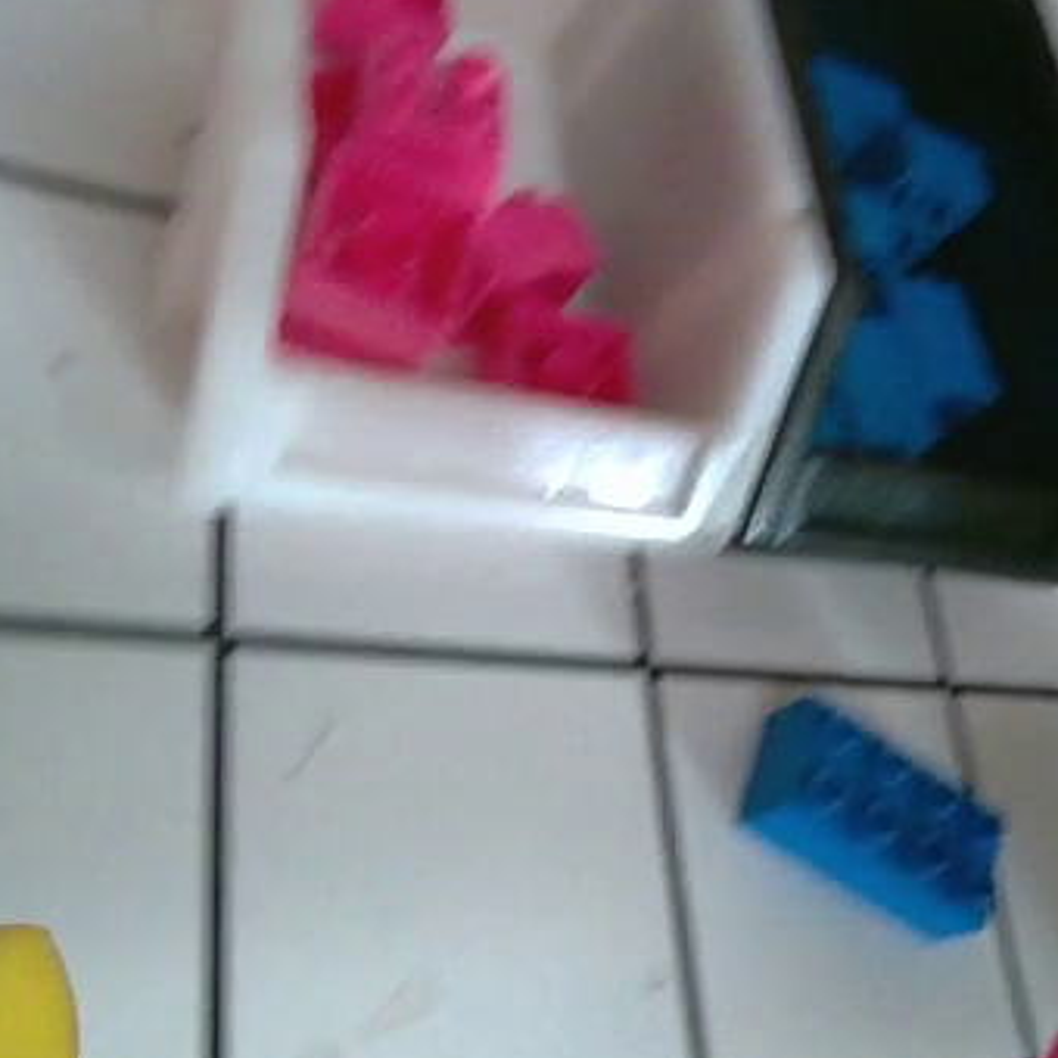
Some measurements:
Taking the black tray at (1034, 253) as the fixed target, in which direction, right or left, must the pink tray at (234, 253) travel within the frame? right
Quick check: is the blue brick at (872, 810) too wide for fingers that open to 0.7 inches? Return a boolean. true
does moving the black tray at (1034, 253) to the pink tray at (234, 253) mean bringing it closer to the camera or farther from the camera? closer
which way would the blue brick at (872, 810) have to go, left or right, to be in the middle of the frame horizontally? left
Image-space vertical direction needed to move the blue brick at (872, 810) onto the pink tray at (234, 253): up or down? up
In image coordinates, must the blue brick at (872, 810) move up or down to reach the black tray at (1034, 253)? up
